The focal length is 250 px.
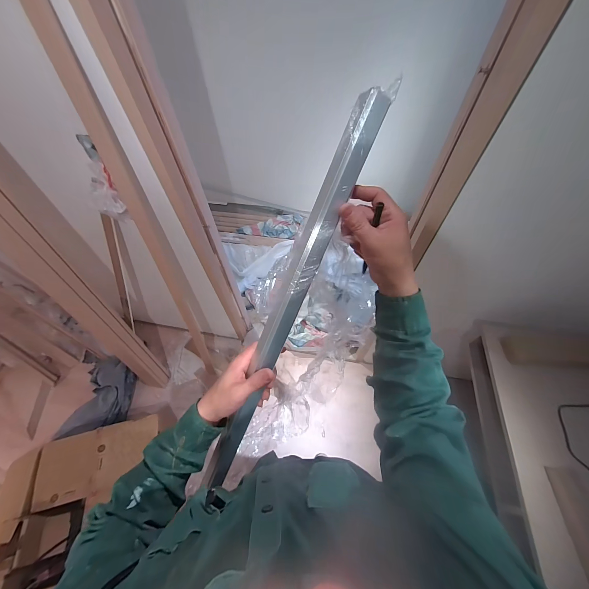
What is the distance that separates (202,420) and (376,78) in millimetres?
1808

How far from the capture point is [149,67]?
0.58 metres

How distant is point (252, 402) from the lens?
39.5cm

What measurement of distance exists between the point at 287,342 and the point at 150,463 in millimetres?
1172

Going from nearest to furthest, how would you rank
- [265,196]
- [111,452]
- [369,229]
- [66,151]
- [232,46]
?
[369,229] < [66,151] < [111,452] < [232,46] < [265,196]

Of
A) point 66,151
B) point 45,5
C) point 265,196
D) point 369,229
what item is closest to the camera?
point 369,229

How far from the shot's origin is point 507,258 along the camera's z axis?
100.2 cm

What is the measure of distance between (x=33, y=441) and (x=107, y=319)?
844mm

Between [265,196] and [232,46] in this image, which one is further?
[265,196]

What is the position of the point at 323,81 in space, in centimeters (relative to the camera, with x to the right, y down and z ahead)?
(17.2, -125.8, 147.8)

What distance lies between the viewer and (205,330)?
5.052 feet

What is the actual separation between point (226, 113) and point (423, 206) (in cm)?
157.6

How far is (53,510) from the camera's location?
3.052 feet

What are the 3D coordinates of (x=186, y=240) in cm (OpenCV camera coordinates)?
(-38.5, -19.2, 89.1)

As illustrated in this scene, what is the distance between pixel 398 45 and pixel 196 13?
103.1cm

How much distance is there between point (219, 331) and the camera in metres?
1.59

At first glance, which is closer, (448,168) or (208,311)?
(448,168)

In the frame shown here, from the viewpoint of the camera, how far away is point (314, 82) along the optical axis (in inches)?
58.50

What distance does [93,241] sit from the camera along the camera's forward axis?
1030 millimetres

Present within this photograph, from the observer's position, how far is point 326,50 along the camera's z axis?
4.523 ft

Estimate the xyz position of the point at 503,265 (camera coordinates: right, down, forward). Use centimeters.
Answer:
(85.2, -11.9, 102.0)

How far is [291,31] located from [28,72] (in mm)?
1240

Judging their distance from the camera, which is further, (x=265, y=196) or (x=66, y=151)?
(x=265, y=196)
